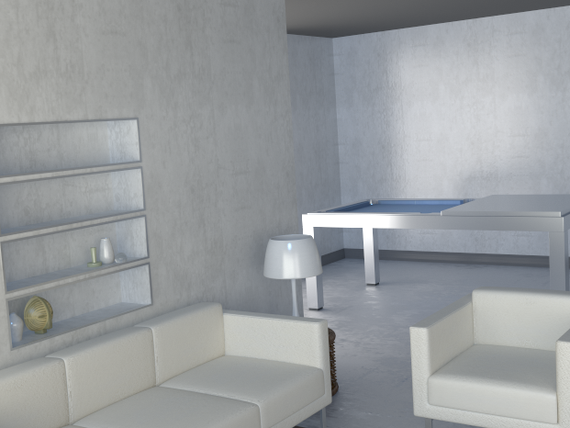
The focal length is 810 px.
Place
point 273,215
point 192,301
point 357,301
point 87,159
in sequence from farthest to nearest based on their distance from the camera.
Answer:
point 357,301 → point 273,215 → point 192,301 → point 87,159

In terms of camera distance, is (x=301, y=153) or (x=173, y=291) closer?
(x=173, y=291)

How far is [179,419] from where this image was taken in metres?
3.42

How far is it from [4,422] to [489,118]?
250 inches

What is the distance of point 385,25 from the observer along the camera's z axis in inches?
326

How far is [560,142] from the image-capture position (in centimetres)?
803

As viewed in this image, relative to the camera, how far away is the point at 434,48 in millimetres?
8577

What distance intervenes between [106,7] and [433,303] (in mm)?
4083

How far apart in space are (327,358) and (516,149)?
482 cm

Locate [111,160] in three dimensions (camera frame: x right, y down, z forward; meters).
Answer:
(-0.92, -0.29, 4.28)

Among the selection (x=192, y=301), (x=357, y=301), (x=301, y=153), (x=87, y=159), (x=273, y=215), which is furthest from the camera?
(x=301, y=153)

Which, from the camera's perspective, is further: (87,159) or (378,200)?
(378,200)

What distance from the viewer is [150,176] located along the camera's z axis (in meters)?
4.24

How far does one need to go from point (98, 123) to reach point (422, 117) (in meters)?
5.17

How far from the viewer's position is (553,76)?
26.2 feet

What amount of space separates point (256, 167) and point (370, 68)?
429 centimetres

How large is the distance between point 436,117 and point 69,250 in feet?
17.9

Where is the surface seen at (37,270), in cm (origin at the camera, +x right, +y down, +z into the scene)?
(-120, 27, 387)

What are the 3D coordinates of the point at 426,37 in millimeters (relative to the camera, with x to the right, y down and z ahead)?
(1467, -1844, 8614)

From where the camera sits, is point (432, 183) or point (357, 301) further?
point (432, 183)

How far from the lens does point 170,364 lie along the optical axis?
4.02 m

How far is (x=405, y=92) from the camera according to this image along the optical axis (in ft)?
28.9

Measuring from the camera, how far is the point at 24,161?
150 inches
